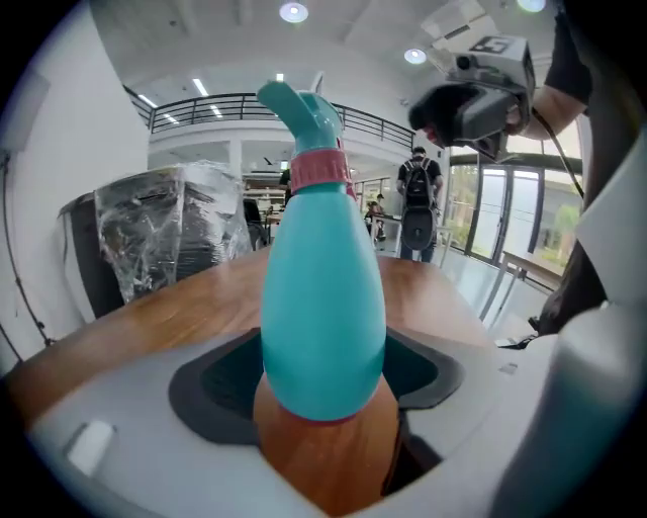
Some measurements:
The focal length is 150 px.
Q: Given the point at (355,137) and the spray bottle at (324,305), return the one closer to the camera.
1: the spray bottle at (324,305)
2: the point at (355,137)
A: 1: the spray bottle at (324,305)
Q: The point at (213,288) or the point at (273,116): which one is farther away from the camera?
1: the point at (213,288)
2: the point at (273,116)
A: 2: the point at (273,116)
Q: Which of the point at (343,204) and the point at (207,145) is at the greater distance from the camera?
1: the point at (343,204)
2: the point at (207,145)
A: 2: the point at (207,145)
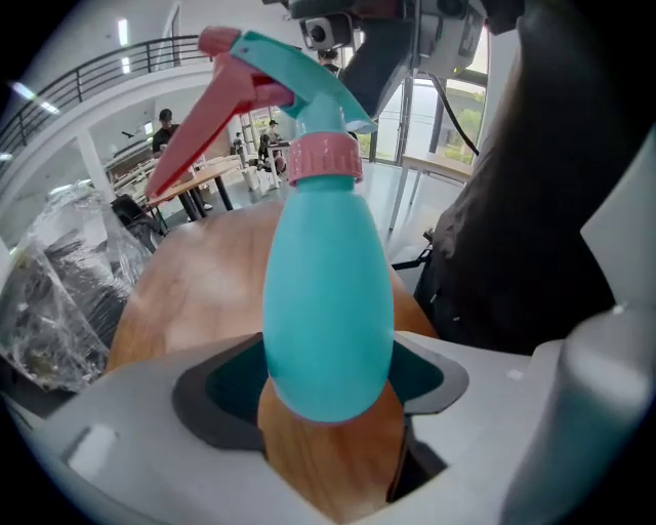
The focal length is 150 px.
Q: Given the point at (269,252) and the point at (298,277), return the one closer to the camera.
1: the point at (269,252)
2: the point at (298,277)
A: 2: the point at (298,277)
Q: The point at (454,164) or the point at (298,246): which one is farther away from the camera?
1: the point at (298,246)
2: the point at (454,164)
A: 2: the point at (454,164)
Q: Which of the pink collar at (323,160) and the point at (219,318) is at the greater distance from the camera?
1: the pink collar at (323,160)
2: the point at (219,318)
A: 2: the point at (219,318)
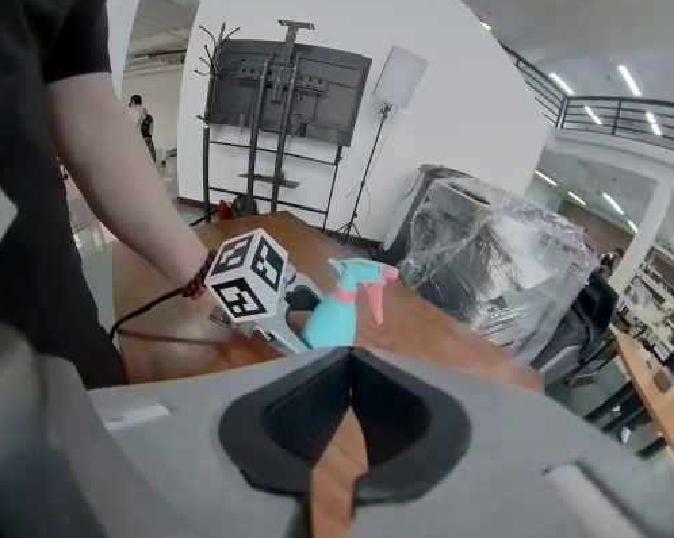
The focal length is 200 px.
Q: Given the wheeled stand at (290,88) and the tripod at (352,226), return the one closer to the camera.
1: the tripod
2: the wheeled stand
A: 2: the wheeled stand
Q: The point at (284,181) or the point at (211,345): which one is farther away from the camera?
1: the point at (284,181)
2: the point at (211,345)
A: 1: the point at (284,181)
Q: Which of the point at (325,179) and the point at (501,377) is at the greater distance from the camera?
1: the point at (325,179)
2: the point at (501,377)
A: 1: the point at (325,179)
